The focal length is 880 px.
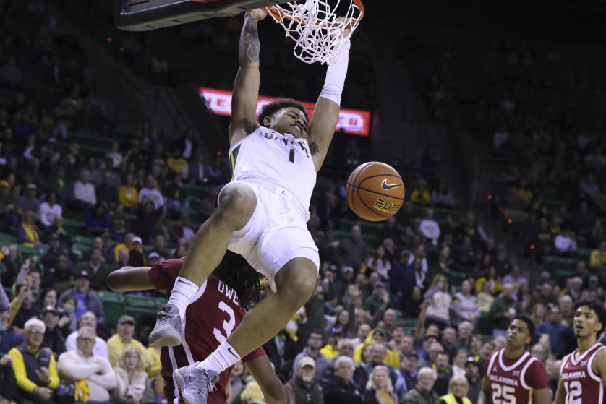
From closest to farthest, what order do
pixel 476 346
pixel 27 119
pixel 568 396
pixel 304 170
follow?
pixel 304 170 → pixel 568 396 → pixel 476 346 → pixel 27 119

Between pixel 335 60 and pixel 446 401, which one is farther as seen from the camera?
pixel 446 401

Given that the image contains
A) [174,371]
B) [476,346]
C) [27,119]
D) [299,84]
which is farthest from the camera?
[299,84]

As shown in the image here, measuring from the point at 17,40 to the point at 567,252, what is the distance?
1211 cm

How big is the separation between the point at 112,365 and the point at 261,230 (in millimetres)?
6050

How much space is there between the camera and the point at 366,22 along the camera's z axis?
74.5 feet

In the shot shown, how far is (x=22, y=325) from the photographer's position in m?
10.2

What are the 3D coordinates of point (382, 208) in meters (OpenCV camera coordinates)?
(0.49, 0.04, 5.45)

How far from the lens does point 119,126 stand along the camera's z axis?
18.0 meters

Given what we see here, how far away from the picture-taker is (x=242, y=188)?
4.50 metres

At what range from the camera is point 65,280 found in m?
11.5

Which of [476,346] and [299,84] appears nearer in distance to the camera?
[476,346]

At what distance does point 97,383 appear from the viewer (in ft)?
31.3

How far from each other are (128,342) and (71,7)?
11.7 meters

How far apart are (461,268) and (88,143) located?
7.47m

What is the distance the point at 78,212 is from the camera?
1441cm

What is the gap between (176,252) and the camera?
43.1ft

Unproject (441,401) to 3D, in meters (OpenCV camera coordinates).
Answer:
(1.71, 2.47, 10.86)

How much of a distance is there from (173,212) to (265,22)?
25.8 feet

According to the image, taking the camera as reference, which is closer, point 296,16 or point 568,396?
point 296,16

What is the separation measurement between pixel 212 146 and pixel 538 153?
8.17m

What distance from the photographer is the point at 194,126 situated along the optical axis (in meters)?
19.8

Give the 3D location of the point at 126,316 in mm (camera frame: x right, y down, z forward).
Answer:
(-2067, 1344, 10265)
